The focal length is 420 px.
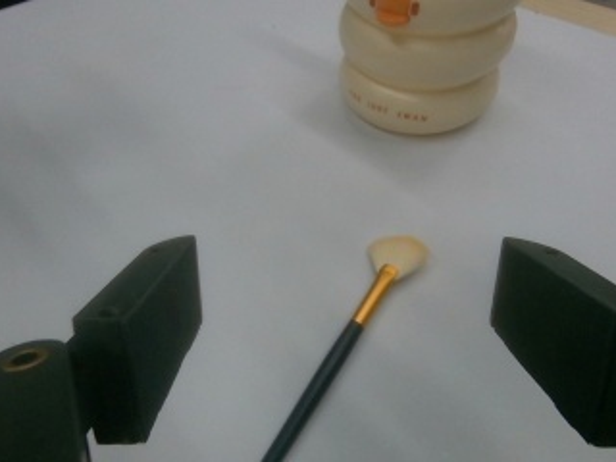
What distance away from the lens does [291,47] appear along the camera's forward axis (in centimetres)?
34.4

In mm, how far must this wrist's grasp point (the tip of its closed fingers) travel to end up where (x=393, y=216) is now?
122

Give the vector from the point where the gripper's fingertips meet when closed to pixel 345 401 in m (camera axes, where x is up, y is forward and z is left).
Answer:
(-0.063, 0.057, -0.007)

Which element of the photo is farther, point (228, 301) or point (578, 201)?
point (578, 201)

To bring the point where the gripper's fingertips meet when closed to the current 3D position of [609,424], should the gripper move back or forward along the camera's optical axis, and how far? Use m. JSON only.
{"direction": "back", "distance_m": 0.044}

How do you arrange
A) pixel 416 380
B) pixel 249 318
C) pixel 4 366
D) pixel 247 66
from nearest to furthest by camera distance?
pixel 4 366, pixel 416 380, pixel 249 318, pixel 247 66

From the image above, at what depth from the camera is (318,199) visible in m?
0.24

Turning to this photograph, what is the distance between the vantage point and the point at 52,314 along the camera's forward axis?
0.20 metres

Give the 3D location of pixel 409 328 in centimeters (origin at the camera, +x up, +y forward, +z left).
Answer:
(-4.4, 18.8, -4.5)

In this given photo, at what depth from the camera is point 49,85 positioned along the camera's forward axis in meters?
0.33

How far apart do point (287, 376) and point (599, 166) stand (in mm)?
215

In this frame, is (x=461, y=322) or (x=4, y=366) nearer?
(x=4, y=366)

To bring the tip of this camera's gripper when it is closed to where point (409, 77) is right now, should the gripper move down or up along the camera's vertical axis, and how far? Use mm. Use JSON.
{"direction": "up", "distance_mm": 91}

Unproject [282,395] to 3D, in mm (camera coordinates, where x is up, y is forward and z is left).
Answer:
(-68, 173, 11)

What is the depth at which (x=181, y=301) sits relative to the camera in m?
0.09

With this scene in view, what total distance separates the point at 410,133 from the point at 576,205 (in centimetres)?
10.0

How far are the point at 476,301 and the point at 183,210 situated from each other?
162mm

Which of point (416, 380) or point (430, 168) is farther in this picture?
point (430, 168)

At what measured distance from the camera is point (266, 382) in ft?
0.58

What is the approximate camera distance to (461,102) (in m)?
0.24

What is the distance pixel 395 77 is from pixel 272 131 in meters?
0.09

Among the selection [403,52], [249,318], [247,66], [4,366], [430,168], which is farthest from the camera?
[247,66]

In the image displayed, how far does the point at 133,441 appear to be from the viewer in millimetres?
71

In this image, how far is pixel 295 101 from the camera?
29.8 cm

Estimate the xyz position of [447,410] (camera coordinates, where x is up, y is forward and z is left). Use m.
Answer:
(-0.071, 0.165, -0.055)

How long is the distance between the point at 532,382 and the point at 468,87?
161mm

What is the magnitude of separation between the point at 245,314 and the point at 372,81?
0.506 ft
